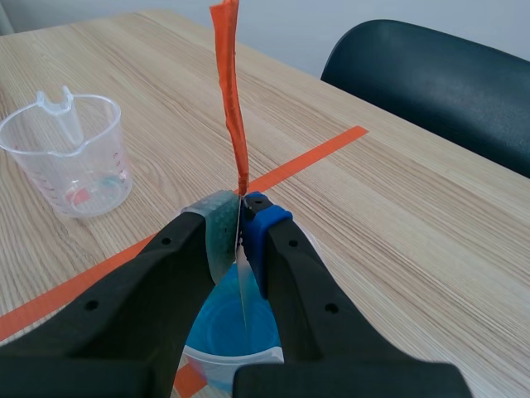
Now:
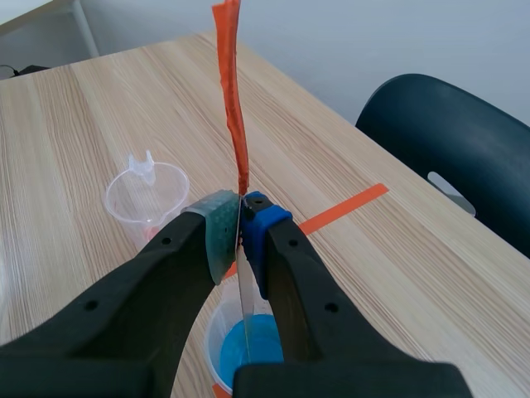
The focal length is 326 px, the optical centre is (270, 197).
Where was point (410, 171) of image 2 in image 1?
[388, 113]
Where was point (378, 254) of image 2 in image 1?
[370, 194]
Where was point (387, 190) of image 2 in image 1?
[367, 131]
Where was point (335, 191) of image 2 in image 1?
[308, 136]
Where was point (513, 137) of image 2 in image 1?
[493, 64]
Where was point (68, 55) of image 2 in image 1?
out of view
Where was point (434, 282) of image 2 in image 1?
[443, 215]
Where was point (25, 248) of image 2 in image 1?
out of view
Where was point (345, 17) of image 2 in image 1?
out of view
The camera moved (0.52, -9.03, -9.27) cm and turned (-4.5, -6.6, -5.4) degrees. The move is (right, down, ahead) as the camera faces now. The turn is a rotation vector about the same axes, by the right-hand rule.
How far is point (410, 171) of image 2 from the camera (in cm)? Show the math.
Match in image 1: (388, 113)
Lens distortion: small
With the camera's turn undone = (388, 113) rotated by (4.5, 6.6, 5.4) degrees = (445, 94)
Parallax in y = 94 - 171 = -77 px
Pixels from centre = 94 - 197 = -103 px
Depth = (focal length × move down - pixels from centre × move ahead) / parallax = (326 × (-9.03) - (-103) × (-9.27)) / (-77) = (-2943.78 - 954.81) / (-77) = -3898.59 / (-77) = 50.6 cm
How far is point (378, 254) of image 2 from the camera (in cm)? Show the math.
Match in image 1: (370, 194)
Lens distortion: small
With the camera's turn undone = (370, 194) rotated by (4.5, 6.6, 5.4) degrees = (414, 179)
Parallax in y = 179 - 254 = -75 px
Pixels from centre = 179 - 197 = -18 px
Depth = (focal length × move down - pixels from centre × move ahead) / parallax = (326 × (-9.03) - (-18) × (-9.27)) / (-75) = (-2943.78 - 166.86) / (-75) = -3110.64 / (-75) = 41.5 cm
